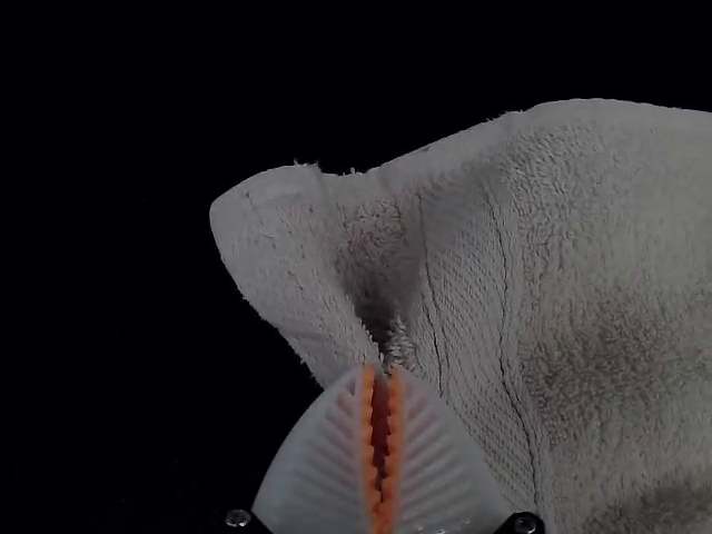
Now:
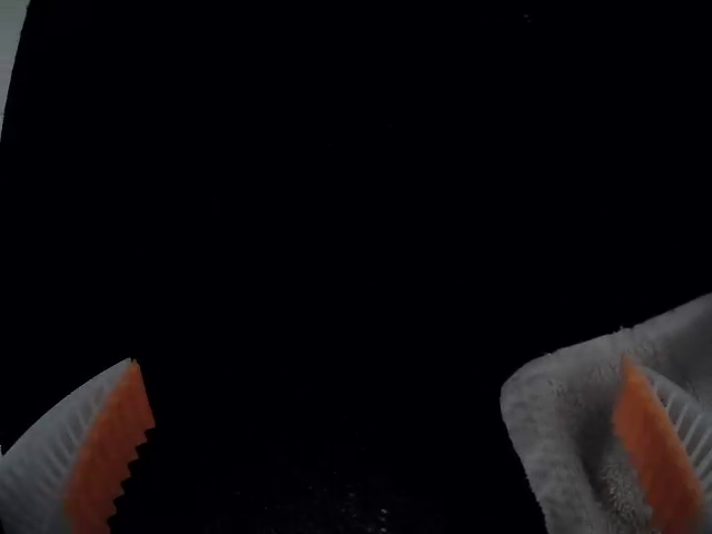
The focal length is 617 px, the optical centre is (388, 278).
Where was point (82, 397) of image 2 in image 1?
on the gripper
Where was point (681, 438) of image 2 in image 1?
on the gripper
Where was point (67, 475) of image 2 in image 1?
on the gripper
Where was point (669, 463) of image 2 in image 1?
on the gripper
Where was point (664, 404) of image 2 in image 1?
on the gripper
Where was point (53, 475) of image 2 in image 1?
on the gripper
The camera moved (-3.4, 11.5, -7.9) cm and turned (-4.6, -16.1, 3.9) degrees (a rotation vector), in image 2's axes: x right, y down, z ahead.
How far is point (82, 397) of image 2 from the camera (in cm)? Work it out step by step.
Match in image 1: it moves with the camera, so can't triangulate
Depth ≈ 10.3 cm
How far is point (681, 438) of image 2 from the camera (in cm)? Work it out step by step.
Match in image 1: it moves with the camera, so can't triangulate
Depth ≈ 9.4 cm
